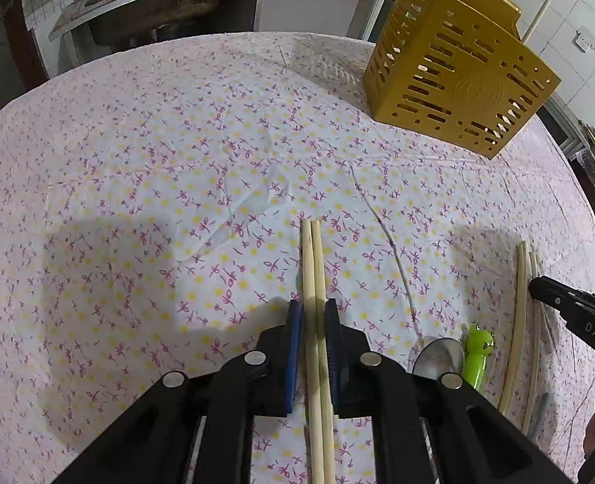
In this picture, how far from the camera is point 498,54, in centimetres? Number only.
11.6
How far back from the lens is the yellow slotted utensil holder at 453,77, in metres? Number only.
0.150
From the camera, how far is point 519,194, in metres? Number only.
0.209
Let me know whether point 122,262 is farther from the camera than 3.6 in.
Yes.
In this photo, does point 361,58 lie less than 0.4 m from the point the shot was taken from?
Yes.
